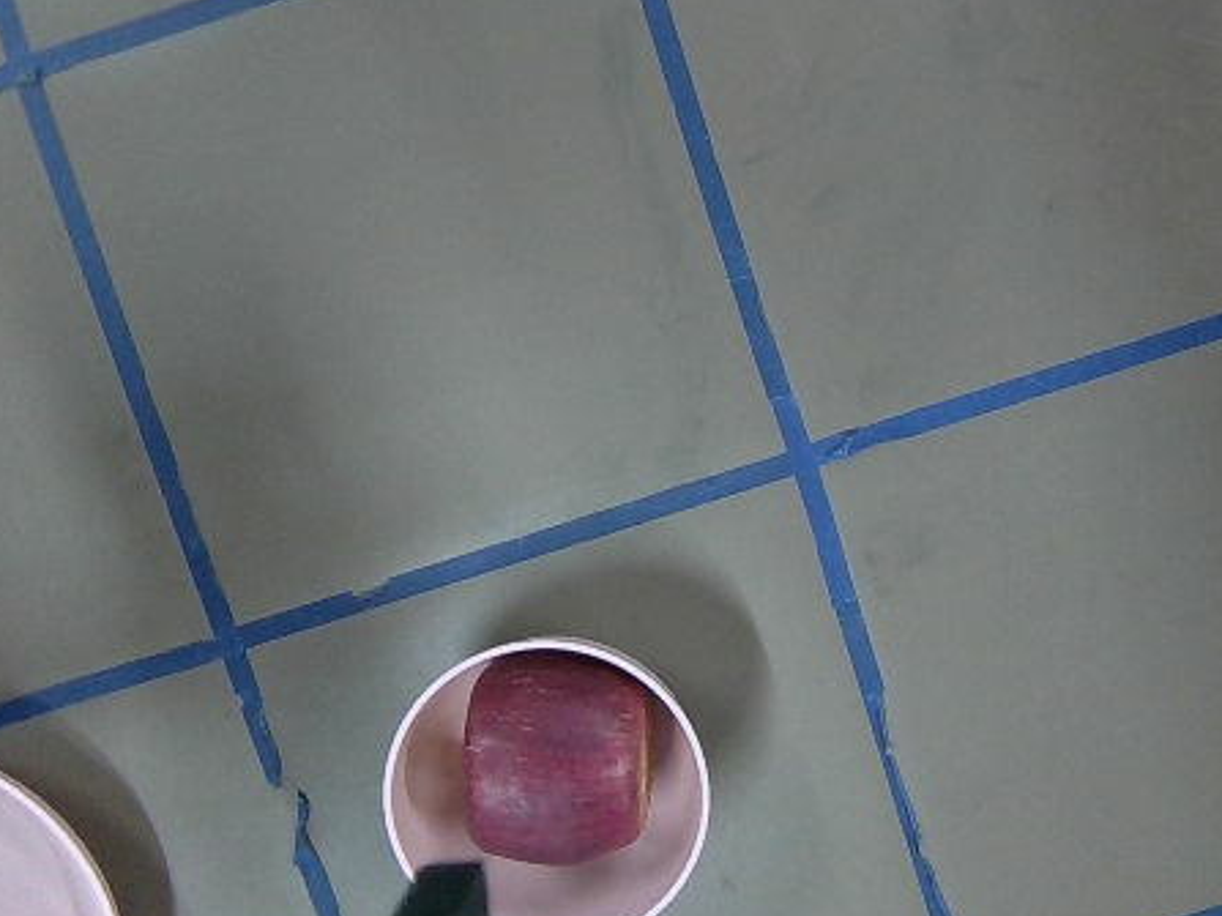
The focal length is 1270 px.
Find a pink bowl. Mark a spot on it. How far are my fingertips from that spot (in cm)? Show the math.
Where the fingertips would meet: at (868, 885), depth ≈ 16.0 cm
Pink bowl: at (545, 909), depth ≈ 48.9 cm
Forward = object depth − fingertip depth = 48.9 − 16.0 = 32.9 cm
Right of the fingertips ≈ -9.9 cm
Down from the fingertips ≈ 12.8 cm
Distance = √(forward² + right² + down²) = √(32.9² + (-9.9)² + 12.8²) = 36.7 cm
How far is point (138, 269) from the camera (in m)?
0.502
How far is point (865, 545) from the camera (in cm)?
51.4
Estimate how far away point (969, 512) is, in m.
0.512
